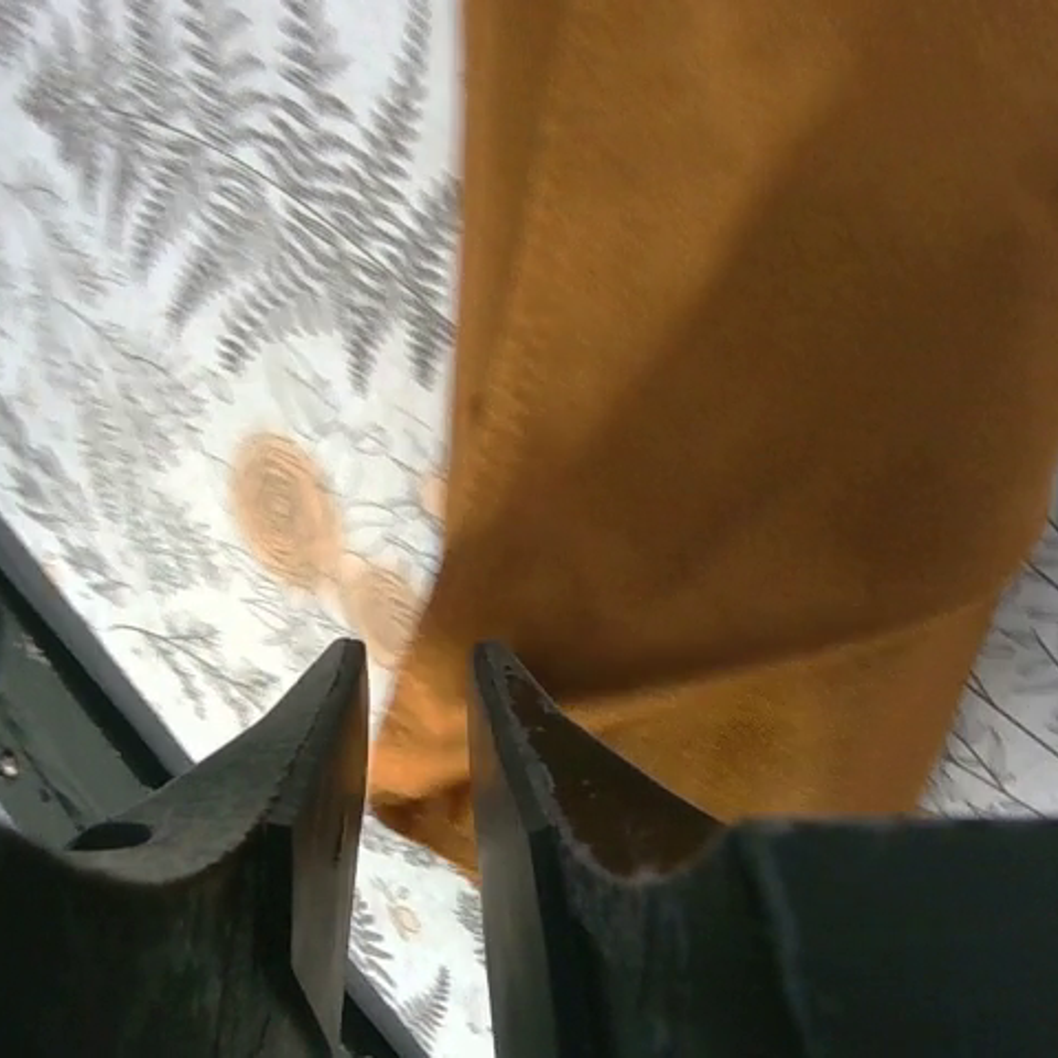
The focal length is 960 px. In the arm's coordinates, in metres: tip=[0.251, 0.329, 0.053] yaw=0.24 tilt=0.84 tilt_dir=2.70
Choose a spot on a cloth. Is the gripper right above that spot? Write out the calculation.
Cloth: at (812, 197)
Going straight down, the gripper lands at: (515, 600)
Gap right in the picture ≈ 0.037 m
Gap up in the picture ≈ 0.067 m
Picture right, in the arm's axes = (cos(yaw), sin(yaw)) = (cos(0.24), sin(0.24)) = (0.971, 0.238)
Picture up, in the arm's axes = (-sin(yaw), cos(yaw)) = (-0.238, 0.971)
Move = gap right * picture right + gap up * picture up = 0.037 * (0.971, 0.238) + 0.067 * (-0.238, 0.971) = (0.020, 0.074) m
Target = tip + move = (0.251, 0.329) + (0.020, 0.074) = (0.271, 0.403) m
Length of the move = sqrt(0.020^2 + 0.074^2) = 0.077 m
Lined up (within 0.02 m)? 0.077 >= 0.02, so no
